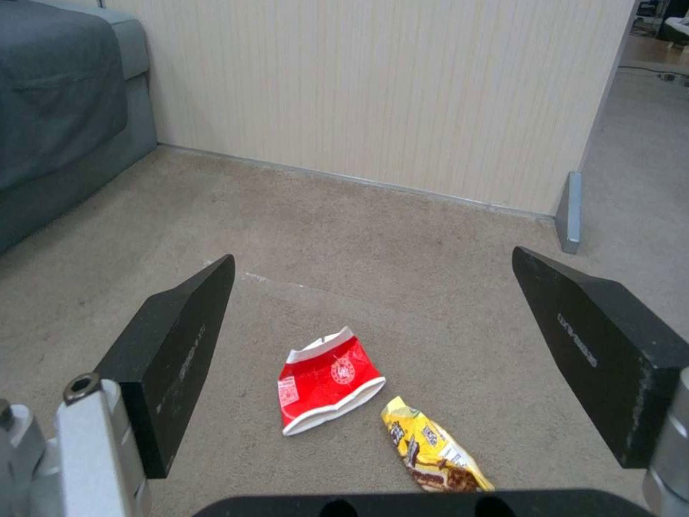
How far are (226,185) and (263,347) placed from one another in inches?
19.94

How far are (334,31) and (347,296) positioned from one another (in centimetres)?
53.9

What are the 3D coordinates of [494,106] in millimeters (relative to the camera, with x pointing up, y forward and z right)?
(299, 920, 393)

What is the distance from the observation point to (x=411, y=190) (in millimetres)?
1058

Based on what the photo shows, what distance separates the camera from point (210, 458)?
1.590ft

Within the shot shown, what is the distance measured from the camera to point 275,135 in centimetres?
107.5

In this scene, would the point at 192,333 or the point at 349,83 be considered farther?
the point at 349,83

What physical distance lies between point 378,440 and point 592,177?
3.795 ft

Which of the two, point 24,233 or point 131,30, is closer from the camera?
point 24,233

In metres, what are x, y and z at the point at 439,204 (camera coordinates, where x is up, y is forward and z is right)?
(0.116, 1.017, 0.274)

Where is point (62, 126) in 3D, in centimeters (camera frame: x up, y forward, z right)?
(22.0, 77.8, -62.5)

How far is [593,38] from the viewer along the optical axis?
819 mm

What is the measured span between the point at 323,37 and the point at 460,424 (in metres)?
0.775

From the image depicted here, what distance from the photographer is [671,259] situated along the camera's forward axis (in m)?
0.901

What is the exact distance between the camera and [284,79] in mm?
996

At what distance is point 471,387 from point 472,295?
0.650 ft

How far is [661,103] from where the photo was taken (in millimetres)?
2011

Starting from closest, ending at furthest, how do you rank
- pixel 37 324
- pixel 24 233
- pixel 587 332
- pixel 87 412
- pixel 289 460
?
1. pixel 87 412
2. pixel 587 332
3. pixel 289 460
4. pixel 37 324
5. pixel 24 233

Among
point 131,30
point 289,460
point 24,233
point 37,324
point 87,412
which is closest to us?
point 87,412

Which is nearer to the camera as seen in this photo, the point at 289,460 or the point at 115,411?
the point at 115,411

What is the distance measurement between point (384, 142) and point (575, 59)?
0.488 m

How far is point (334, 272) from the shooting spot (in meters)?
0.776

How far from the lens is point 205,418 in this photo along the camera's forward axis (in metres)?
0.524
